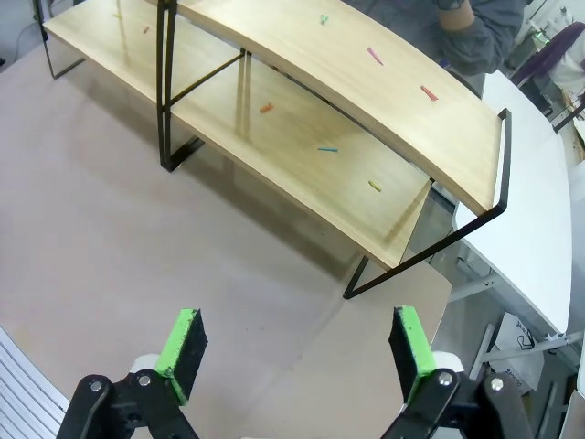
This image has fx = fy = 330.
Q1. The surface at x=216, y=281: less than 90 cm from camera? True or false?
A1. True

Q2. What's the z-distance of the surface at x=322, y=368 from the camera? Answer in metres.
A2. 0.513 m

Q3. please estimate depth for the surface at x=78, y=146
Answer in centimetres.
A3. 53.9 cm

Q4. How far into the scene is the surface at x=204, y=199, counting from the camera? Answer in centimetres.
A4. 57.5 cm

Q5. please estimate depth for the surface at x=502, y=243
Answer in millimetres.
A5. 752 mm

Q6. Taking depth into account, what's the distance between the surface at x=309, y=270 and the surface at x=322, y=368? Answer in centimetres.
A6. 17.1 cm

